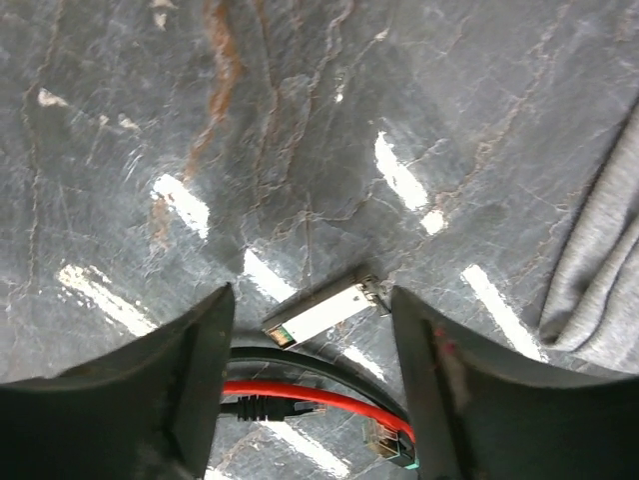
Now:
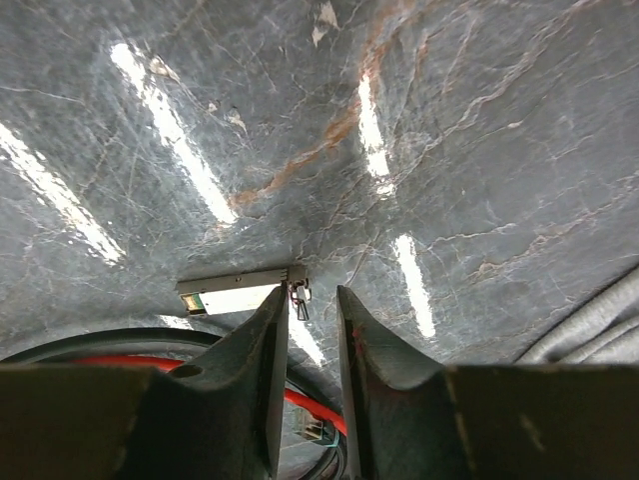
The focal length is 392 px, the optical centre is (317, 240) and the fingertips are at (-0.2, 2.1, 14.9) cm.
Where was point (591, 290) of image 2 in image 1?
[580, 189]
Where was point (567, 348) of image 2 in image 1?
[592, 268]
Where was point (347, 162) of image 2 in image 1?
[243, 130]
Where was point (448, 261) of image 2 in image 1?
[398, 203]
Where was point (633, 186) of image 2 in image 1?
[549, 54]
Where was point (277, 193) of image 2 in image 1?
[194, 183]
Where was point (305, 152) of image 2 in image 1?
[200, 133]
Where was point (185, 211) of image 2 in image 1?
[123, 229]
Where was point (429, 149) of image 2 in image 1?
[313, 89]
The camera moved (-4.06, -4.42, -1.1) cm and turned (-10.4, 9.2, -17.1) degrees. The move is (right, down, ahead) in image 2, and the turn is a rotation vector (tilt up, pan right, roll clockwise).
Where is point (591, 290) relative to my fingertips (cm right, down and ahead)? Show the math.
In image 1: (580, 189)
Lens distortion: small
Corrected for the turn = (580, 189) rotated by (10.4, -9.2, 17.1) degrees = (515, 190)
Parallax in y = 190 - 290 = -100 px
Pixels from centre = 190 - 240 = -50 px
Depth = (focal length × move down - pixels from centre × move ahead) / parallax = (392 × (-4.42) - (-50) × (-1.1)) / (-100) = (-1732.64 - 55) / (-100) = -1787.64 / (-100) = 17.9 cm
Right of the camera ≈ 12.7 cm
Down from the camera ≈ 2.3 cm
From the fingertips = (right, down, depth) - fingertips = (12.7, 2.3, 17.9) - (-0.2, 2.1, 14.9) = (12.9, 0.2, 3.0) cm
If I closed now, would that point be between the fingertips? no
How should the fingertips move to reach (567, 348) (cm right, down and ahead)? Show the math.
In image 1: (592, 268)
Lens distortion: small
Corrected for the turn = (592, 268) rotated by (10.4, -9.2, 17.1) degrees = (497, 261)
Parallax in y = 261 - 348 = -87 px
Pixels from centre = 261 - 240 = 21 px
Depth = (focal length × move down - pixels from centre × move ahead) / parallax = (392 × (-4.42) - 21 × (-1.1)) / (-87) = (-1732.64 - (-23.1)) / (-87) = -1709.54 / (-87) = 19.6 cm
Right of the camera ≈ 12.7 cm
Down from the camera ≈ 5.5 cm
From the fingertips = (right, down, depth) - fingertips = (12.7, 5.5, 19.6) - (-0.2, 2.1, 14.9) = (12.9, 3.4, 4.7) cm
If I closed now, would that point be between the fingertips? no
